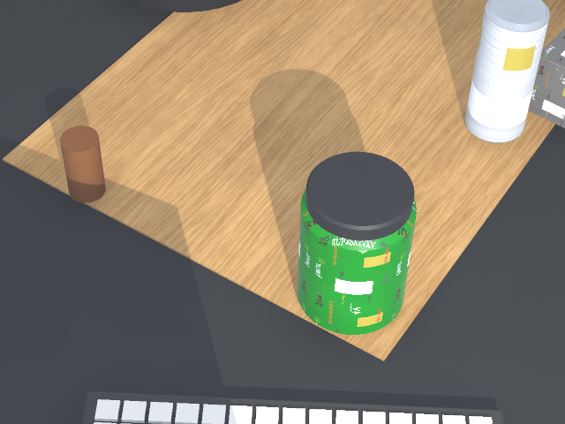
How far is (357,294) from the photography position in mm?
858

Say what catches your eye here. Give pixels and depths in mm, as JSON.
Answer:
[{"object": "can", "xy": [506, 68], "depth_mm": 979}, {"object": "cylinder", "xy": [83, 163], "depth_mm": 956}]

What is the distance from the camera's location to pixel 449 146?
3.426 ft

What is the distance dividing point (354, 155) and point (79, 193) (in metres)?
0.26

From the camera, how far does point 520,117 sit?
1027mm

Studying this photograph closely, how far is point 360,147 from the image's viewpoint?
1.04 meters

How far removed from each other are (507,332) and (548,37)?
36.9cm

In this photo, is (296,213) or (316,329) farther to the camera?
(296,213)

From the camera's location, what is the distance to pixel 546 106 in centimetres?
106.0

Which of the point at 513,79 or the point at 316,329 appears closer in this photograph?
the point at 316,329

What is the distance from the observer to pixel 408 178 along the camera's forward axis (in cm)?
84.2

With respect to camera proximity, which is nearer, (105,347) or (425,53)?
(105,347)

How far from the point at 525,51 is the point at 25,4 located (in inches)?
20.04

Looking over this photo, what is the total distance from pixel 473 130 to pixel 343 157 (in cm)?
23.0

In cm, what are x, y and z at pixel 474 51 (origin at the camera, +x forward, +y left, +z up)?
(113.3, -18.6, 15.5)

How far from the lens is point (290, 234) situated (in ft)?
3.18

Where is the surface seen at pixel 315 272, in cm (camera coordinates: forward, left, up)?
(85.9, -2.4, -4.4)

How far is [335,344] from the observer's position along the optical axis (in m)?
0.90
